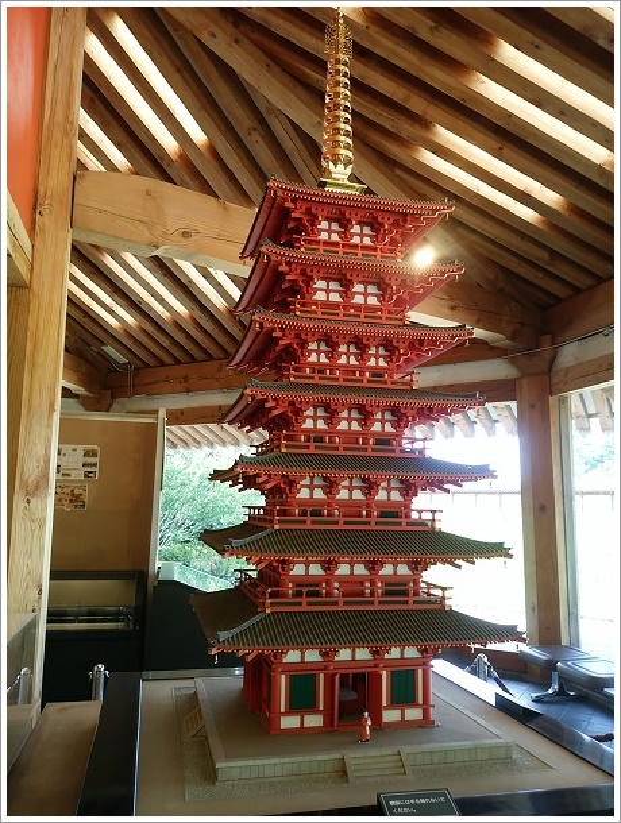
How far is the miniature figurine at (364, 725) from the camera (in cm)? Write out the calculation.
Edge pixels: (367, 711), (364, 743)
Physical span: about 10.3 cm
Span in pixels = sqrt((367 - 364)^2 + (743 - 711)^2) = 32 px
Focal length: about 620 px
Distance = focal length * physical span / span in pixels = 620 * 10.3 / 32 = 199.6 cm
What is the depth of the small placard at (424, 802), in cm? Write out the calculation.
Edge pixels: (377, 803), (455, 803)
Physical span: about 20.3 cm
Span in pixels = 455 - 377 = 78 px
Distance = focal length * physical span / span in pixels = 620 * 20.3 / 78 = 161.4 cm
